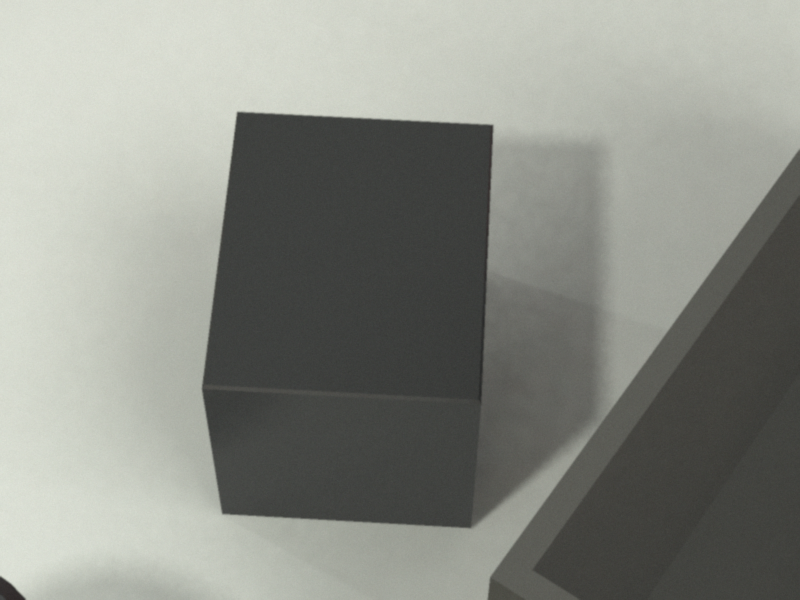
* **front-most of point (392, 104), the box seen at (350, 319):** The box seen at (350, 319).
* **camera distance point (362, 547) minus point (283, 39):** -9.7 cm.
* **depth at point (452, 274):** 53.7 cm.
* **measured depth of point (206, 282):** 62.6 cm.
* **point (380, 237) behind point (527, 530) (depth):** 14.8 cm.
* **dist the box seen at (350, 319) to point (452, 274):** 3.1 cm.
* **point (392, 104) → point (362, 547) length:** 15.9 cm.
